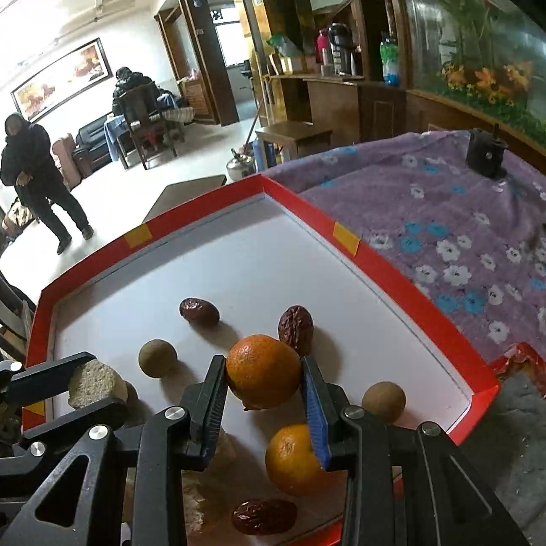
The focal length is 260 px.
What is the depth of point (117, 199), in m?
2.194
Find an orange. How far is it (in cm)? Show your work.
Pixel: (262, 366)
Opposite edges: (227, 376), (301, 366)
Apparent size = √((301 - 227)² + (376 - 366)²) = 75 px
Physical size ≈ 3.2 cm
Distance = focal length · physical size / apparent size = 260 · 3.2 / 75 = 11.1 cm
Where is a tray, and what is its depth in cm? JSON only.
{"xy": [248, 247], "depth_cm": 20.6}
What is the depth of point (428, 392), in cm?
11.1
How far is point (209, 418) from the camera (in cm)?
7.8
